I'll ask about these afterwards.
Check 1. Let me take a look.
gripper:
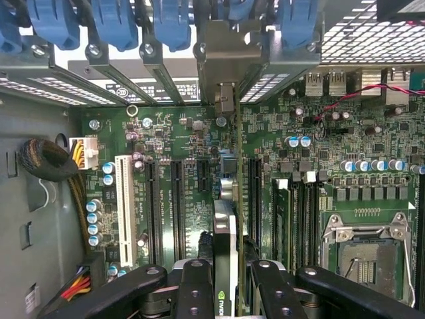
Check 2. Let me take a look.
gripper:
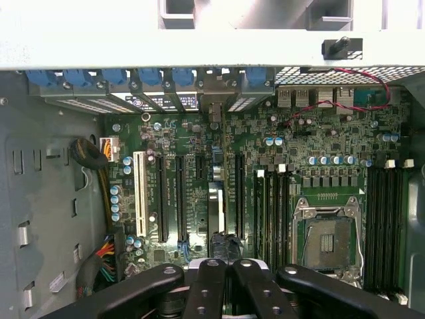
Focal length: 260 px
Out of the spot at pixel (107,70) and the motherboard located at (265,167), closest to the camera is the spot at pixel (107,70).
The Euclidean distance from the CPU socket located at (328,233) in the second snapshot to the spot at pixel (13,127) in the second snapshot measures 11.5 inches.
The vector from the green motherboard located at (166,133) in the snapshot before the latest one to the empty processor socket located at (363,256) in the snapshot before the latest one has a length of 7.6 inches.
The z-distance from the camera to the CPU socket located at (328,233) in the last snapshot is 11.1 inches.
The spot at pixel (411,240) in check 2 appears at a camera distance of 11.2 inches.
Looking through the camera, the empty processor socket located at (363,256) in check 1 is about 8.6 inches away.
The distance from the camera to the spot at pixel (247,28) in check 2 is 11.0 inches.
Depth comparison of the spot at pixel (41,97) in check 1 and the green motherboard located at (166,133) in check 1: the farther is the green motherboard located at (166,133) in check 1.
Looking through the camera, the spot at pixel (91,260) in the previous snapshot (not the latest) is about 7.8 inches away.
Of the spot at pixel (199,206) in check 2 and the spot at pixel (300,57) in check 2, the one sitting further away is the spot at pixel (199,206) in check 2.
